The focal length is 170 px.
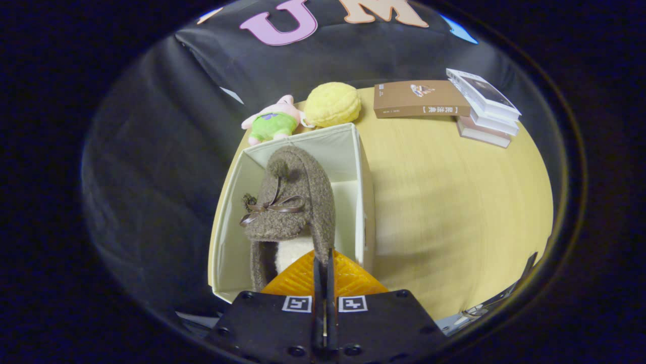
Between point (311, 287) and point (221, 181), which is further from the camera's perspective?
point (221, 181)

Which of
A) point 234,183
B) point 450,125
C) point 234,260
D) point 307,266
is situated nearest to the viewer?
point 307,266

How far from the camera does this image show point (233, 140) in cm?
75.8

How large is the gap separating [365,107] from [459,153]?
0.333 m

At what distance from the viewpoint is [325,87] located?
0.407 m

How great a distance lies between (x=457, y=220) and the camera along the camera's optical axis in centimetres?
23.6

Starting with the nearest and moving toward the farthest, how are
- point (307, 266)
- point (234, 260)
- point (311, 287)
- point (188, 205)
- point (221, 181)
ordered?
point (311, 287) < point (307, 266) < point (234, 260) < point (188, 205) < point (221, 181)

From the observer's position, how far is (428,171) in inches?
12.05

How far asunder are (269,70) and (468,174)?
92.6cm

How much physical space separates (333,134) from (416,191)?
207 mm

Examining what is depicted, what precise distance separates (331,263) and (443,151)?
14.77 inches

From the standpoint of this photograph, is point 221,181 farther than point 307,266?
Yes

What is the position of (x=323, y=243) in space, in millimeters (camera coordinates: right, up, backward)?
(-4, -51, -127)

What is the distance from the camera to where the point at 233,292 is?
17.0cm

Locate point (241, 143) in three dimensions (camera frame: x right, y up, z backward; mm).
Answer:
(-372, 222, -626)

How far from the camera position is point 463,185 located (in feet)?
0.854

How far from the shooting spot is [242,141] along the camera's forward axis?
63.4 cm

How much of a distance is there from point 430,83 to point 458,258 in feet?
1.830

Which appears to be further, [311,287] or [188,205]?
[188,205]

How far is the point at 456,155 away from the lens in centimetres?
29.5

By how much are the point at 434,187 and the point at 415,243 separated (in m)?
0.134

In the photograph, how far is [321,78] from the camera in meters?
0.641

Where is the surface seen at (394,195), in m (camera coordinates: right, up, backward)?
(0.132, -0.017, -0.310)
